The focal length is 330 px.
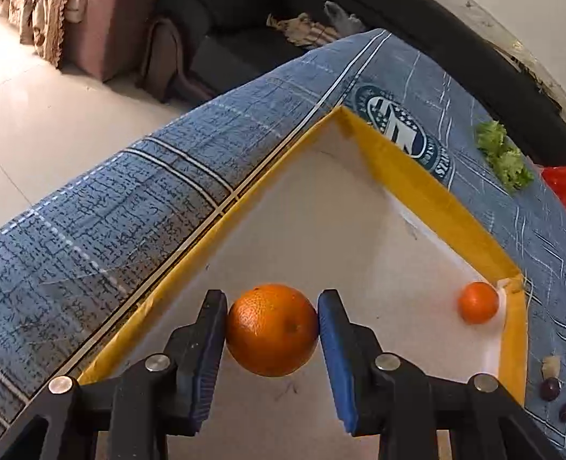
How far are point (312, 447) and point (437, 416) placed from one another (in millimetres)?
96

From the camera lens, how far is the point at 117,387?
68 mm

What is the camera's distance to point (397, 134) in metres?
0.338

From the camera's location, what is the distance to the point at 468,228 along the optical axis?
247 millimetres

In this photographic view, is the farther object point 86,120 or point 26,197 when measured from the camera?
point 86,120

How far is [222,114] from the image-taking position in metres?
0.228

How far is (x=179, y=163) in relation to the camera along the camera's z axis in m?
0.184

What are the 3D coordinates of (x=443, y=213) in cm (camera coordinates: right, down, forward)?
(13.3, -1.2, 25.0)

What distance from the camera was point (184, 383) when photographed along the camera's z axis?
7.5 centimetres

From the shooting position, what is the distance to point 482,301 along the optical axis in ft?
0.720

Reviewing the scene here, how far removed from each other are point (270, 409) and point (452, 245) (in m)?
0.206

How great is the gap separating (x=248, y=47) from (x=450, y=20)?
0.920 m

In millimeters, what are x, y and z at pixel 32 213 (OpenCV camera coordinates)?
(-125, -6, 131)

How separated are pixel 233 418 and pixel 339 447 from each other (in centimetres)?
6.0

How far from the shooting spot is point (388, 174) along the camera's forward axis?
25.2 centimetres

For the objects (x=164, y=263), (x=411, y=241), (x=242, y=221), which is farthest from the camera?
(x=411, y=241)

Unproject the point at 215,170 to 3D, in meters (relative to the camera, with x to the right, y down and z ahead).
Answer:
(-0.040, -0.035, 0.192)

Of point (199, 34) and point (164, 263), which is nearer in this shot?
point (164, 263)

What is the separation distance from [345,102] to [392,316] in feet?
0.713

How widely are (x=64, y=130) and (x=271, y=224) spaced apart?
1192mm

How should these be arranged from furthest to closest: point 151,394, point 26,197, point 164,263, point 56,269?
point 26,197 → point 164,263 → point 56,269 → point 151,394

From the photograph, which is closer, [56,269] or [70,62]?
[56,269]

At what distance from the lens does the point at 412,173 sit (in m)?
0.244
